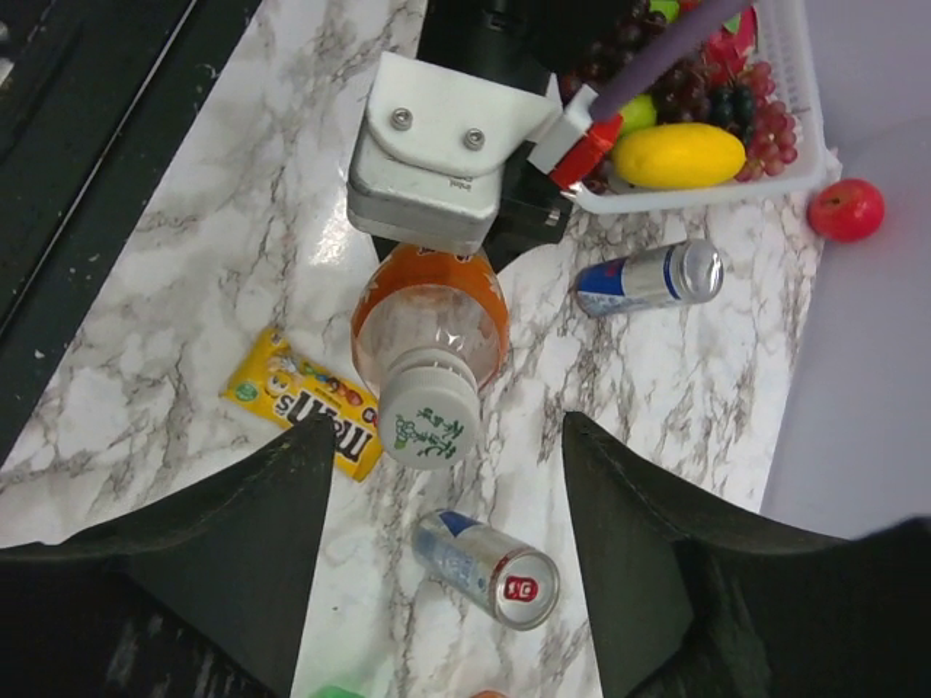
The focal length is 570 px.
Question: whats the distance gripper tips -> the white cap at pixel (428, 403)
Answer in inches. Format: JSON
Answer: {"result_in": 0.5}

